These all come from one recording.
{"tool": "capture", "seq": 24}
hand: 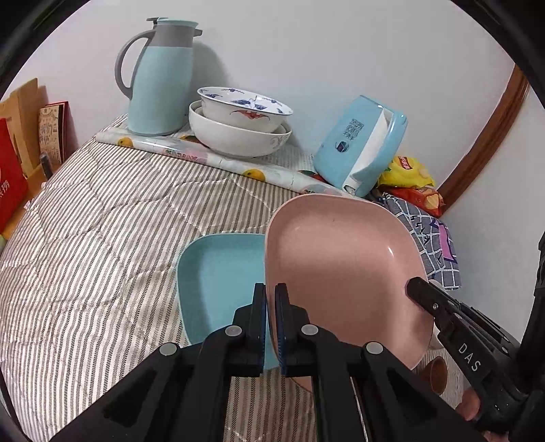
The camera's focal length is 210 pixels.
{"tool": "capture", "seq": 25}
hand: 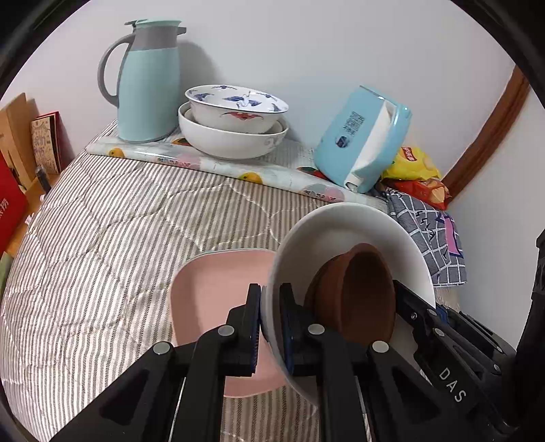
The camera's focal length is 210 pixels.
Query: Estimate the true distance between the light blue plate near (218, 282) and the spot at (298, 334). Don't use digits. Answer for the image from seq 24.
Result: Fifteen centimetres.
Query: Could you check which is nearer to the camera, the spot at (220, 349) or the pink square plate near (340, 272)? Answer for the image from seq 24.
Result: The spot at (220, 349).
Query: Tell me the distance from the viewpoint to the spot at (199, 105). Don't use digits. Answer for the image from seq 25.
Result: Twenty-five centimetres.
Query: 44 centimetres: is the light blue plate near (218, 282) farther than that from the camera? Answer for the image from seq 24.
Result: Nope.
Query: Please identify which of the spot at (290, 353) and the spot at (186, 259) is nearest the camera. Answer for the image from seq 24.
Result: The spot at (290, 353).
